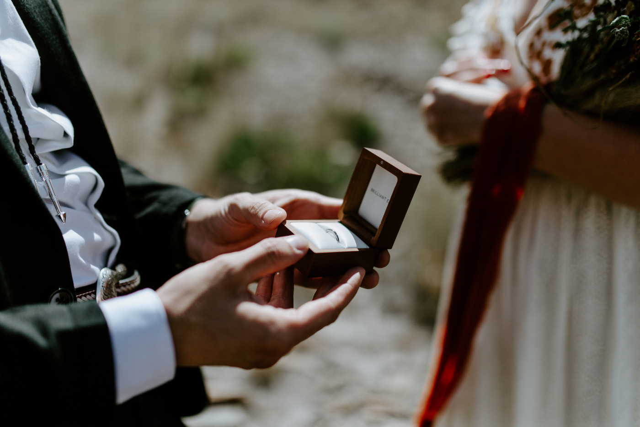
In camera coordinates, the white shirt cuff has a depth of 435 millimetres.
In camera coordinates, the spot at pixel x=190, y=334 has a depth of 448 millimetres.
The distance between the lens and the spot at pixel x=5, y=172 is 461 millimetres.
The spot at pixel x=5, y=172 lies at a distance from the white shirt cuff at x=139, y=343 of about 195 millimetres.
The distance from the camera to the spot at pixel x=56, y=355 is 410 millimetres.
